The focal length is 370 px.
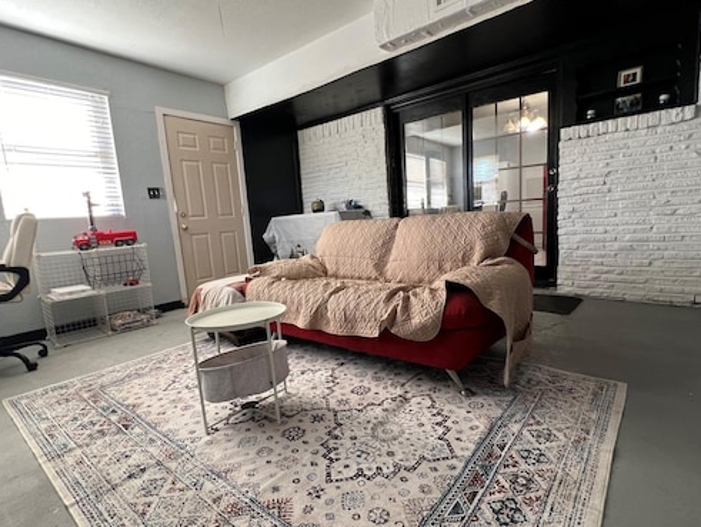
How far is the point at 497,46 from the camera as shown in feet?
10.5

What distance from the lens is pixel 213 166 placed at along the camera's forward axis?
15.2 ft

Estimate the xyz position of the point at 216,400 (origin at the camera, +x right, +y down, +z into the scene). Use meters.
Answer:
(-0.55, 0.57, 1.52)

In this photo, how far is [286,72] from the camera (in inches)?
161

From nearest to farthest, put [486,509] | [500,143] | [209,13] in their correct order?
[486,509] → [209,13] → [500,143]

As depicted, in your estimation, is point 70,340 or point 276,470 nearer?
point 276,470

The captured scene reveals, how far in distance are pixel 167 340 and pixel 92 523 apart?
199cm

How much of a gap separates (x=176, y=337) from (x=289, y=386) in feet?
5.16

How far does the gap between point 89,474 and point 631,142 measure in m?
4.06

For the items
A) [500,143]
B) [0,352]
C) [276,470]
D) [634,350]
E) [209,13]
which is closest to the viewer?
[276,470]

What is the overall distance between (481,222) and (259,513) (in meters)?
1.86

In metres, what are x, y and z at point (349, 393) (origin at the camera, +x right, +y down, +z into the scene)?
(0.00, 0.65, 1.80)

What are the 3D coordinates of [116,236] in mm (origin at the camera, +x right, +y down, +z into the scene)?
(-2113, -236, 3462)

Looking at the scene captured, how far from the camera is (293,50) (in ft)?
13.0

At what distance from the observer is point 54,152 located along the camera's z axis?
138 inches

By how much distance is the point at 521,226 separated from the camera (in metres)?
2.26

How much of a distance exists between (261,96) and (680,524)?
15.5ft

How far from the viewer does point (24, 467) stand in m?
1.46

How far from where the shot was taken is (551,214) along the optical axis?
138 inches

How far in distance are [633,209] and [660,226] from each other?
24cm

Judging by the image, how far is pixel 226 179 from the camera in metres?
4.77

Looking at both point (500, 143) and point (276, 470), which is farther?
point (500, 143)

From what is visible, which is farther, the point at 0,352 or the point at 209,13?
the point at 209,13
